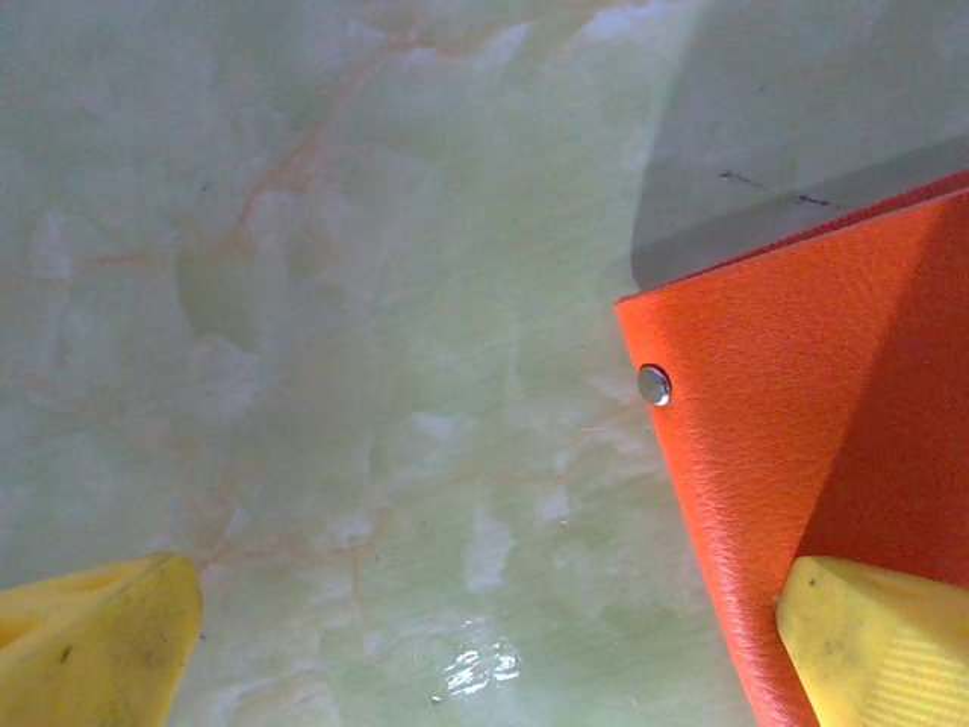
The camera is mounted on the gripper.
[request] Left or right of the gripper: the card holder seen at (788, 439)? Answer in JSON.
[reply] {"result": "right"}
